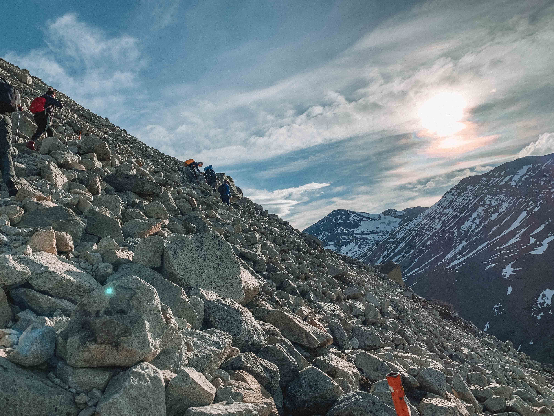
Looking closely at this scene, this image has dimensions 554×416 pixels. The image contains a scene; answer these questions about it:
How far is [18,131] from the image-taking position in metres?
10.4

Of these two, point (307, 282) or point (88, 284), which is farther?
point (307, 282)

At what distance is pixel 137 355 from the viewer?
352 centimetres

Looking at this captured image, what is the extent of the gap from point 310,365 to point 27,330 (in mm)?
4133

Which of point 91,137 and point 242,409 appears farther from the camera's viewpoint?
point 91,137

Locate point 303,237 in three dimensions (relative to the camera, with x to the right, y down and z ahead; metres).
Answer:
(1.89, 2.08, 23.64)

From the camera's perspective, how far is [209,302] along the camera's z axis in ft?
18.7

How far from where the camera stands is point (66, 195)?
8.05 metres

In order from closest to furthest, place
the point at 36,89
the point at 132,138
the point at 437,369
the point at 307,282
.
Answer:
the point at 437,369 < the point at 307,282 < the point at 36,89 < the point at 132,138

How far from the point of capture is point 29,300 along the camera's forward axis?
4285 mm

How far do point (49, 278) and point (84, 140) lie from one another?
8.64m

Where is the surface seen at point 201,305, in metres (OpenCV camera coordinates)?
(-1.25, 1.62, 5.51)

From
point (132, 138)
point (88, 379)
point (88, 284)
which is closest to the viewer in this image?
point (88, 379)

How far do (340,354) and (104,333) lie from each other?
17.2ft

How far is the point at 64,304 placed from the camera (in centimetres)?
450

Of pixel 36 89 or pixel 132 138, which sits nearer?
pixel 36 89

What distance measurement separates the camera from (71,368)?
11.1 ft

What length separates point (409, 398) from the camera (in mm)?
6383

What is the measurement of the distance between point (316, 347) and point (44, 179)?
754 centimetres

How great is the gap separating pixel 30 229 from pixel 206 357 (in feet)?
13.1

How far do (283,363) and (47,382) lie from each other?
3.22m

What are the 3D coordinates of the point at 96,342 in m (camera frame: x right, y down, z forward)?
(-1.84, 1.37, 3.39)

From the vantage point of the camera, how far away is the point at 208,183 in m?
22.2
